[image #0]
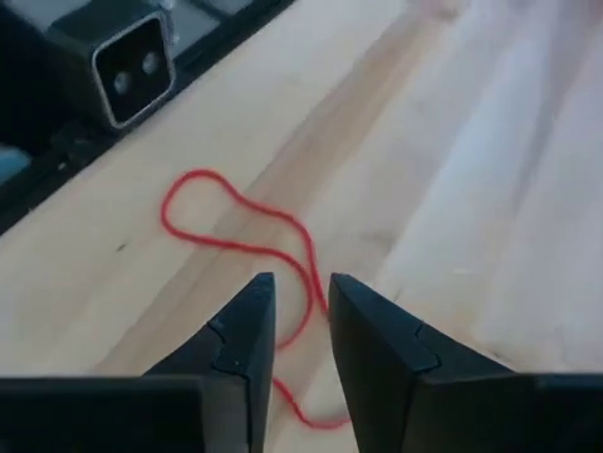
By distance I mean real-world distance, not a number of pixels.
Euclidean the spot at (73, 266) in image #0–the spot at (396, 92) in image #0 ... 20.3 cm
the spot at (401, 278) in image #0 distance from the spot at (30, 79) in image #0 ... 20.9 cm
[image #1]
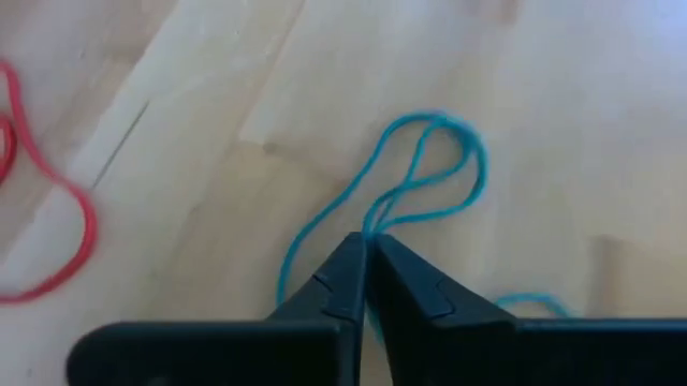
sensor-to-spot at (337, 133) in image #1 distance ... 12.6 cm
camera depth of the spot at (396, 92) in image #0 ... 25.5 cm
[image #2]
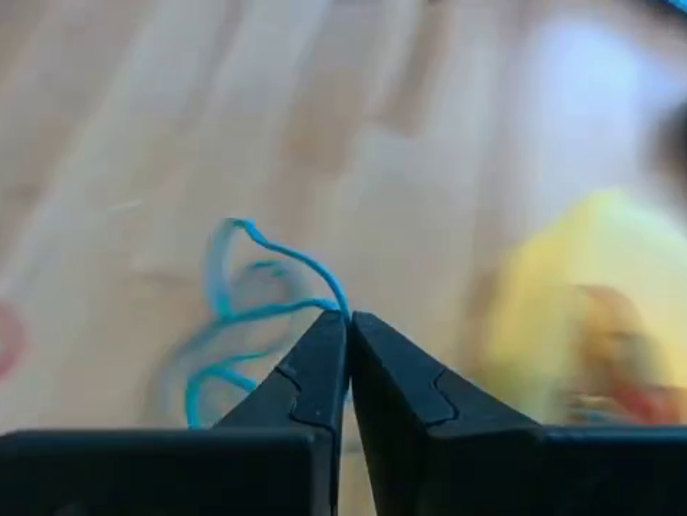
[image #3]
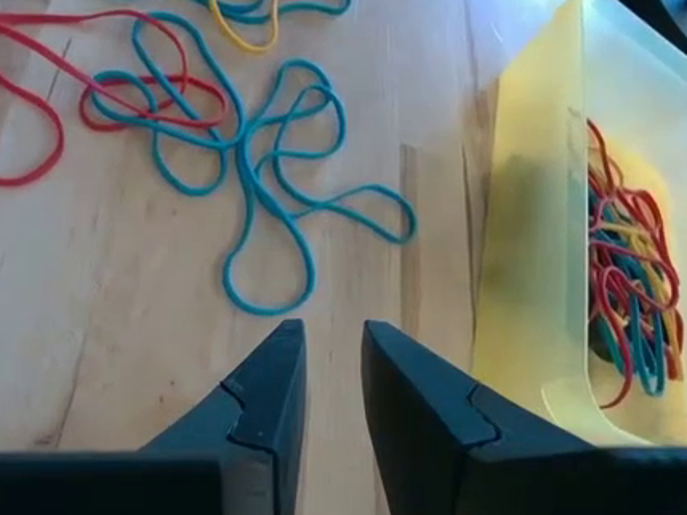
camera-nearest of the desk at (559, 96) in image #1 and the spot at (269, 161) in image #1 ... The spot at (269, 161) in image #1
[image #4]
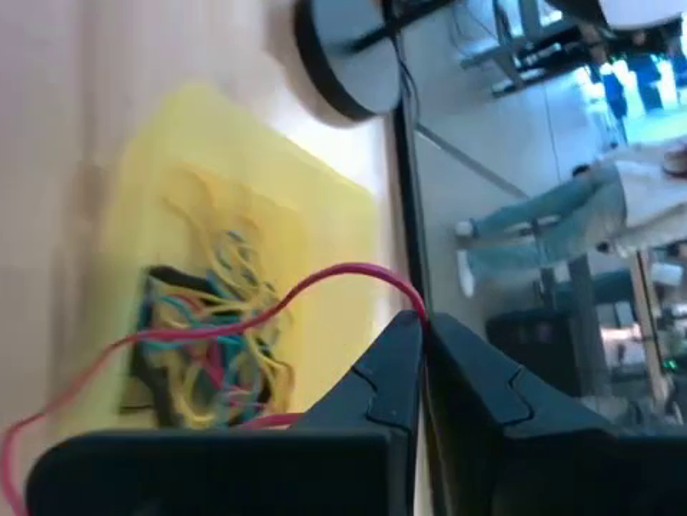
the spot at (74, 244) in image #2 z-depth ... 20.1 cm
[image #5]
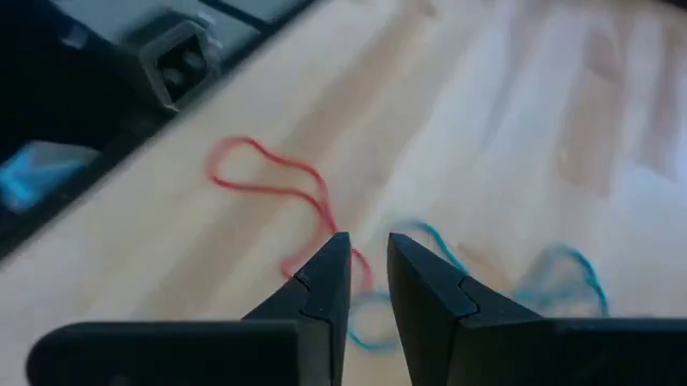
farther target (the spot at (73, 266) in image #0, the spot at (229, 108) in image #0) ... The spot at (229, 108) in image #0
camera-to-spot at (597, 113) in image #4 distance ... 407.9 cm
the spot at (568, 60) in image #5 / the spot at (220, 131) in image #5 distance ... 31.2 cm
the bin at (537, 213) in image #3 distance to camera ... 25.8 cm
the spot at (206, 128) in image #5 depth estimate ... 23.2 cm
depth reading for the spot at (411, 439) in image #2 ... 6.9 cm
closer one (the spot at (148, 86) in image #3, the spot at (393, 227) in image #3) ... The spot at (148, 86) in image #3
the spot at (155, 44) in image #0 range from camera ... 18.0 cm
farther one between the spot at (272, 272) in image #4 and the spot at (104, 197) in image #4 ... The spot at (272, 272) in image #4
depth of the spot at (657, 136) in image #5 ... 27.6 cm
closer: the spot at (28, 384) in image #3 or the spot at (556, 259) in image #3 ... The spot at (28, 384) in image #3
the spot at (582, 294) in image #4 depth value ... 282.9 cm
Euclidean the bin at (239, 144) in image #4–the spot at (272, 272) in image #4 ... 10.4 cm
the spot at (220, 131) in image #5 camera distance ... 23.1 cm
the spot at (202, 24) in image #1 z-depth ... 13.6 cm
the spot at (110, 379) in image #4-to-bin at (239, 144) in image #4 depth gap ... 11.3 cm
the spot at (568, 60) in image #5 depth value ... 31.9 cm
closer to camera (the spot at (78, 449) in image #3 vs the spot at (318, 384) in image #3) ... The spot at (78, 449) in image #3
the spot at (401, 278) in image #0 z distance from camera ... 19.3 cm
